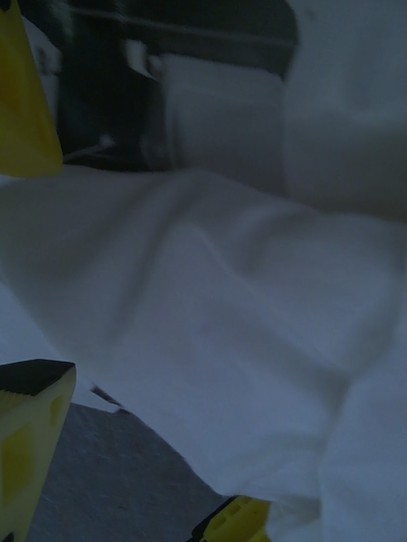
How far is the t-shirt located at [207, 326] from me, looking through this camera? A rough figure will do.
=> Around 110 millimeters.
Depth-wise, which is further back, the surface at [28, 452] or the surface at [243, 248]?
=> The surface at [243, 248].
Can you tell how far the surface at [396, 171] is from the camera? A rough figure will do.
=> Around 116 millimeters.
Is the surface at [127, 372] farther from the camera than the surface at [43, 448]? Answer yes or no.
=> Yes.
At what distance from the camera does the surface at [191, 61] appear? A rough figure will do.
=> Around 104 millimeters.
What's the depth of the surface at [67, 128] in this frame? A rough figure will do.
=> Around 119 millimeters.
